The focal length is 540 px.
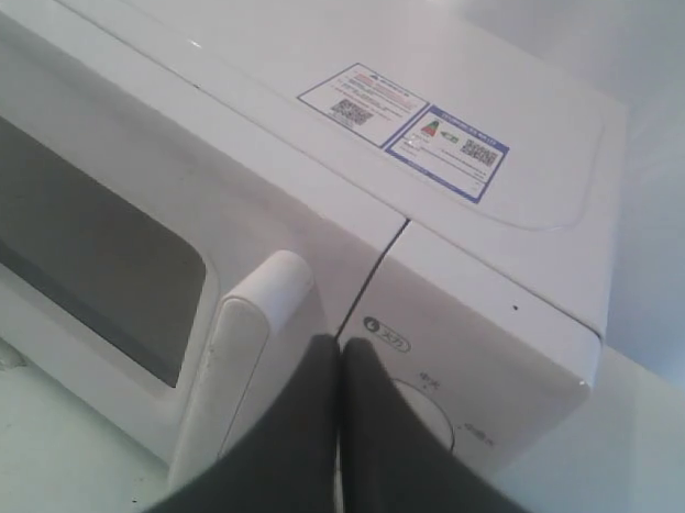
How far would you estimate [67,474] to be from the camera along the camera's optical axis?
0.34m

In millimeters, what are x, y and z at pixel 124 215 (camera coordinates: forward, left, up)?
(248, 99, 19)

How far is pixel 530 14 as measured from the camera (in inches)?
19.31

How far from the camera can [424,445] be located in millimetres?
78

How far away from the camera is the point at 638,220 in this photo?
1.825 ft

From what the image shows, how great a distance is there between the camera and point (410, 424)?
0.08 m

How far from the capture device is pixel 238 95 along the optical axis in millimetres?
214

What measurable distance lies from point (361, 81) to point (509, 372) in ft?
0.50

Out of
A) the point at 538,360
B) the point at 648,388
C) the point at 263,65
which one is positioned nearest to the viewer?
the point at 538,360

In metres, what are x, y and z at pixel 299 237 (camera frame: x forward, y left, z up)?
(0.186, 0.015, 0.006)

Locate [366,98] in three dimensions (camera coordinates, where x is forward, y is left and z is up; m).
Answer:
(0.247, -0.011, 0.073)

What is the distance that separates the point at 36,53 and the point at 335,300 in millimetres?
147

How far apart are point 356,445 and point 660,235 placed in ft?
1.89

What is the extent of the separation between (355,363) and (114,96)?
15.0 centimetres

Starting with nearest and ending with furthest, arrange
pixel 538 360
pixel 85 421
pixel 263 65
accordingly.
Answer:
1. pixel 538 360
2. pixel 263 65
3. pixel 85 421

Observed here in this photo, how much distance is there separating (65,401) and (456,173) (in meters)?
0.31

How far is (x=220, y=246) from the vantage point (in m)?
0.21

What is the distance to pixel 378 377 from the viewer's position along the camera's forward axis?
0.320ft

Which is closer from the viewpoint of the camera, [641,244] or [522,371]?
[522,371]

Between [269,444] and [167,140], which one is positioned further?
[167,140]

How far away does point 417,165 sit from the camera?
0.22 meters

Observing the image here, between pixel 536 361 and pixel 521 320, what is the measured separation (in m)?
0.01
